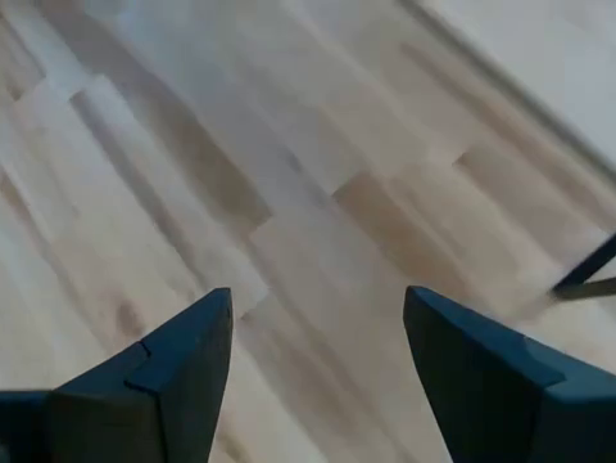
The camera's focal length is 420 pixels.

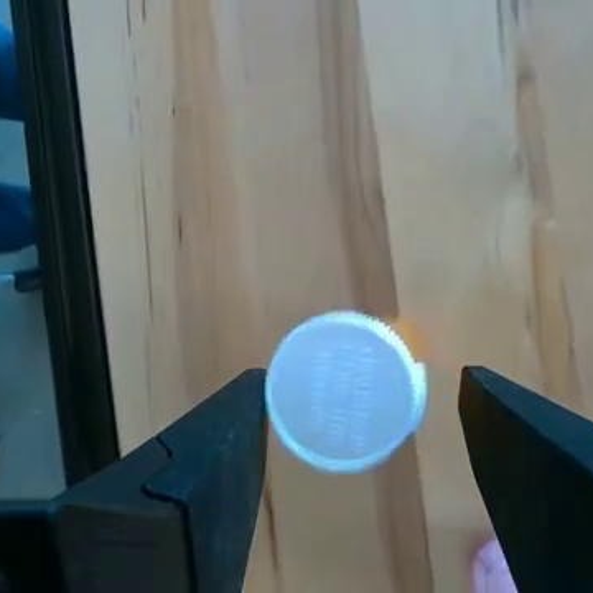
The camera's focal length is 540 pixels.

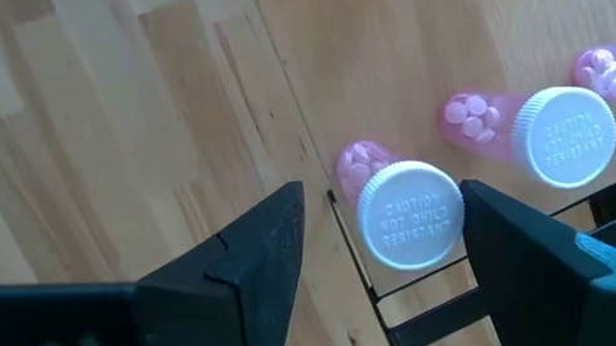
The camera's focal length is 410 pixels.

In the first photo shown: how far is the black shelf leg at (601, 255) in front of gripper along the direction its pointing The along-axis distance from the fingertips to the black shelf leg at (601, 255) works out to 187 millimetres.
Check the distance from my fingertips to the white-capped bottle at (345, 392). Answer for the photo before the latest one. The white-capped bottle at (345, 392) sits 21 millimetres from the gripper's fingertips.
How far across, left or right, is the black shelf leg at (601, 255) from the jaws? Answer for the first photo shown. Laterally, the black shelf leg at (601, 255) lies away from the gripper tips by 225 millimetres to the right.
